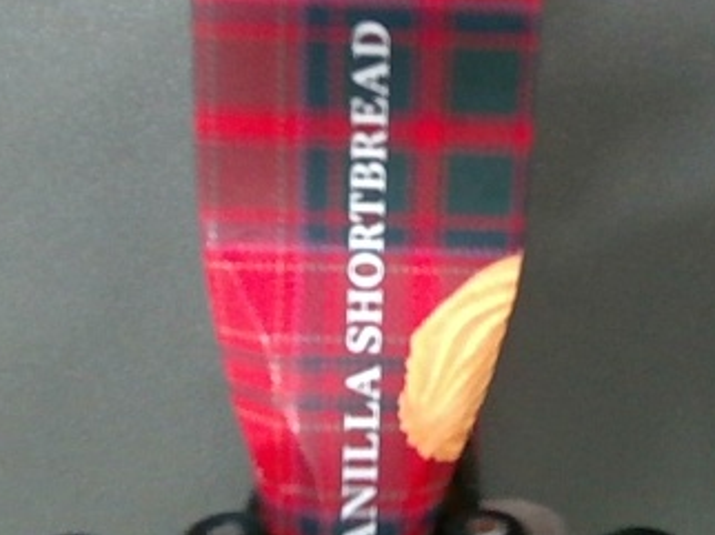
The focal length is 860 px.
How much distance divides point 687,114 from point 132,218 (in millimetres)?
133

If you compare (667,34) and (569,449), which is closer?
(667,34)

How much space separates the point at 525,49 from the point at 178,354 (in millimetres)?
148

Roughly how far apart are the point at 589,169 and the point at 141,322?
11.5 centimetres

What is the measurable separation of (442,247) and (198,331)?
127 millimetres

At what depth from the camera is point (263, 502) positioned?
0.12 metres

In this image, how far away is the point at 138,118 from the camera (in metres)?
0.20

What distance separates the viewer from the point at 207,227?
0.342ft

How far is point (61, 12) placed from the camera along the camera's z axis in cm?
19.5

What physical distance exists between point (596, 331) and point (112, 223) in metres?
0.12

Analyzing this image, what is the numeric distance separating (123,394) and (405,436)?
0.432 ft

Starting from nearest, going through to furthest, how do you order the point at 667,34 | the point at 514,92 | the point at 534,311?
the point at 514,92 < the point at 667,34 < the point at 534,311

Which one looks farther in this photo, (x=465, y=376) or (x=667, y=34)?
(x=667, y=34)

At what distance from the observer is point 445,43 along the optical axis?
0.310 feet

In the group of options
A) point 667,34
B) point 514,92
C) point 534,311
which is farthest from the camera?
point 534,311

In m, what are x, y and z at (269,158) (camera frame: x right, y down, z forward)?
(-0.010, -0.013, 0.100)

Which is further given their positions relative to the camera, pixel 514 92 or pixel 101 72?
pixel 101 72

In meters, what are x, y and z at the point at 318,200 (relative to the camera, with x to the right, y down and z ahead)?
(-0.004, -0.008, 0.102)

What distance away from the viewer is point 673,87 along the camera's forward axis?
0.623ft

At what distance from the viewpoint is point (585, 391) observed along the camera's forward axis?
0.22 meters

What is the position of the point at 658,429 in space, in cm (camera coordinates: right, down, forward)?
(7.7, 4.1, 21.8)

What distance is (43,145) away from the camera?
0.675 ft

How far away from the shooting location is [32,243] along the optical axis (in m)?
0.21
